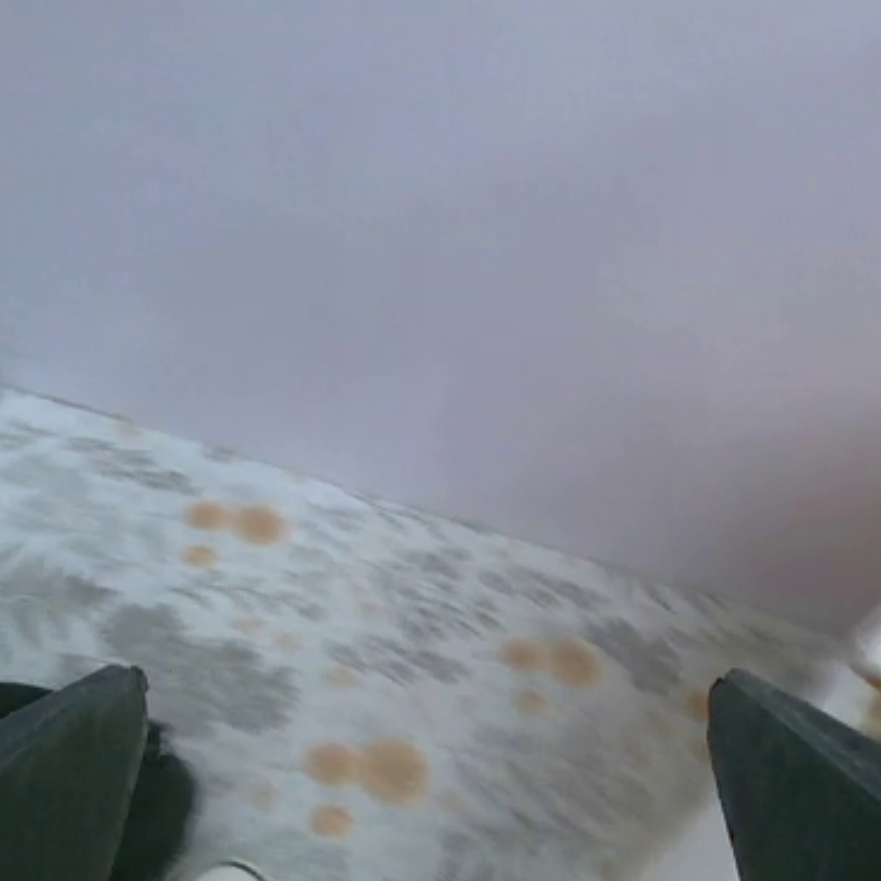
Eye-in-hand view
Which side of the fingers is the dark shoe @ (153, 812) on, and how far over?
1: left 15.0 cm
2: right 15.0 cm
1
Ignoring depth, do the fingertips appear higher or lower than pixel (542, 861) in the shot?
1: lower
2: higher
2
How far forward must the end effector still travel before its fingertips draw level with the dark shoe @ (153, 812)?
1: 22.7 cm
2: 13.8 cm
2
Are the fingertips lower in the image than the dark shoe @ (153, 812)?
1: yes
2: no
2
